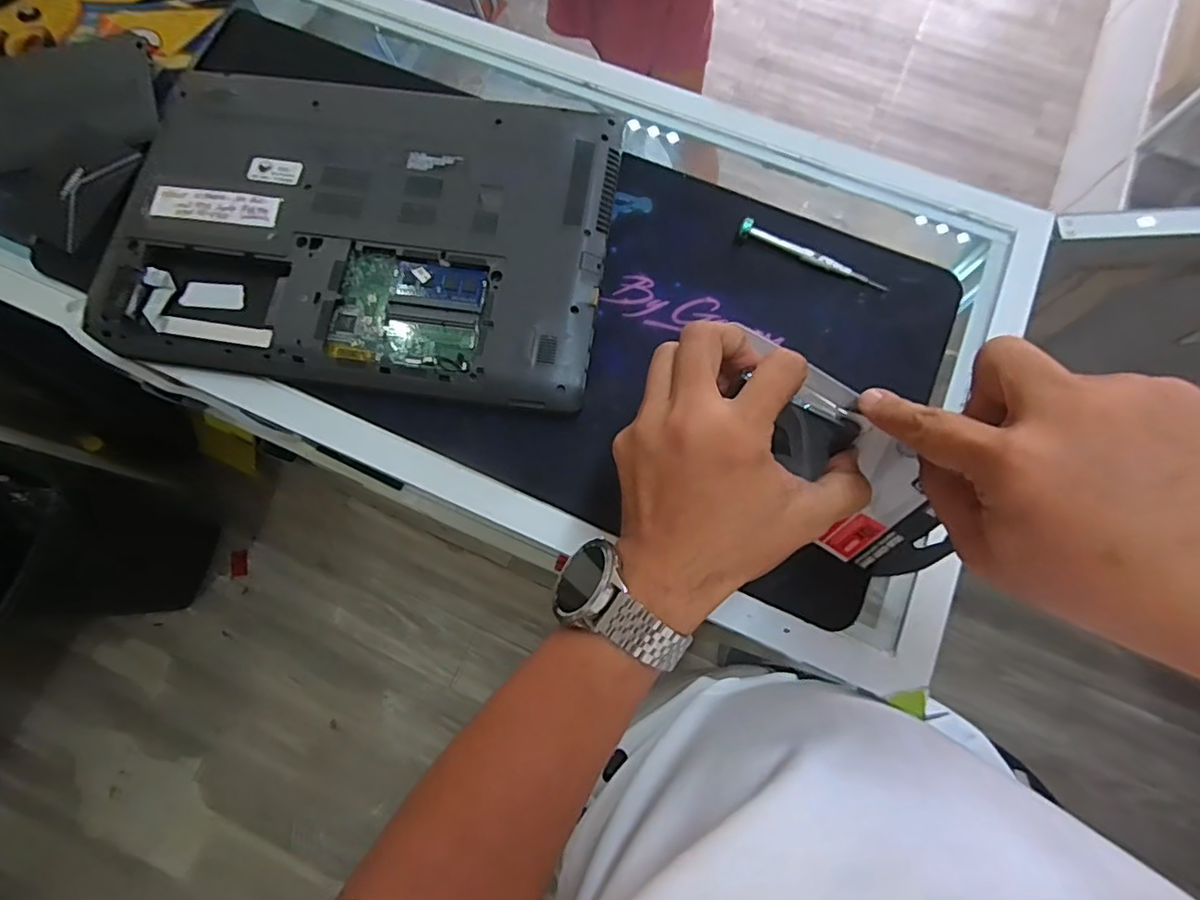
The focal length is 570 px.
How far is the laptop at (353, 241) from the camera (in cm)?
44.5
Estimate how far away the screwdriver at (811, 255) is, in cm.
44.6
